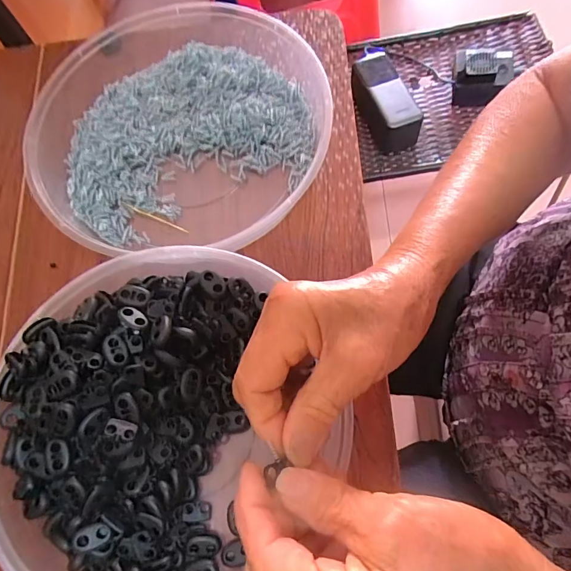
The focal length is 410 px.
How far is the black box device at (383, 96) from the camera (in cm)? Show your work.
Edge pixels: (363, 55), (409, 148)
Real size ≈ 14.7 cm
Size in pixels = √((409 − 363)² + (148 − 55)²) = 104 px
Depth = focal length × real size ÷ size in pixels = 410 × 14.7 ÷ 104 = 58.0 cm
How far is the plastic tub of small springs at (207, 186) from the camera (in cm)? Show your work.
Edge pixels: (25, 129), (332, 129)
Real size ≈ 24.9 cm
Size in pixels = 332 − 25 = 307 px
Depth = focal length × real size ÷ size in pixels = 410 × 24.9 ÷ 307 = 33.3 cm
